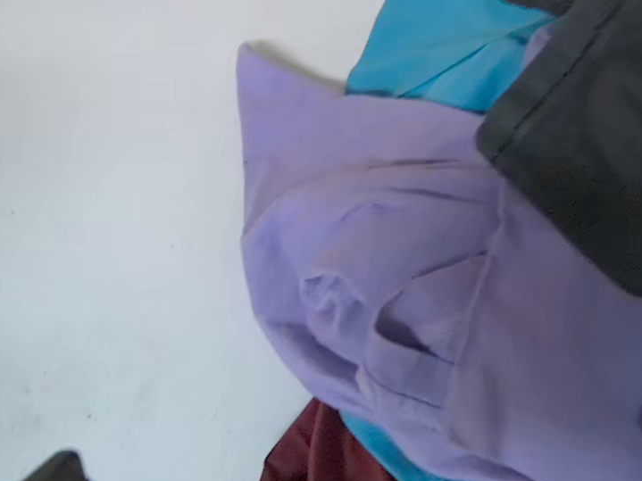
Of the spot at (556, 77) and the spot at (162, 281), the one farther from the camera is the spot at (162, 281).
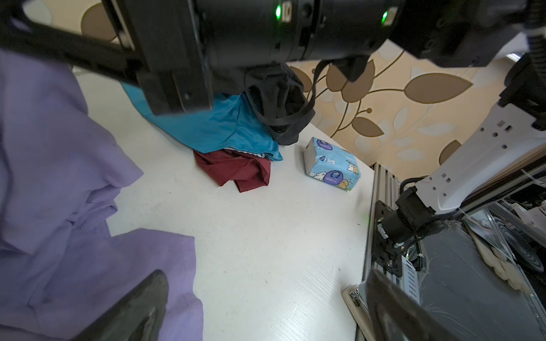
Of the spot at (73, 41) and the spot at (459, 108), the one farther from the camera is the spot at (459, 108).
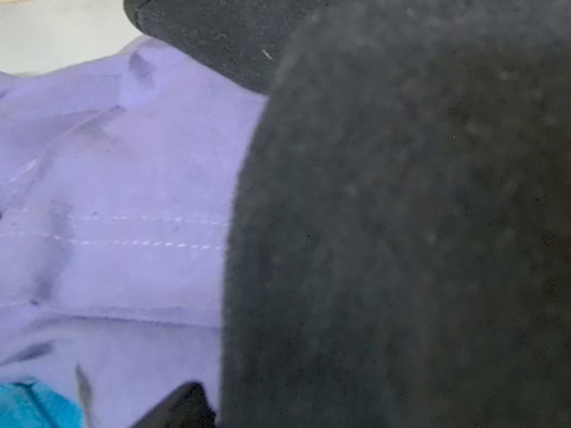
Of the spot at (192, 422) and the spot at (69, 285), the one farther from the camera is the spot at (69, 285).
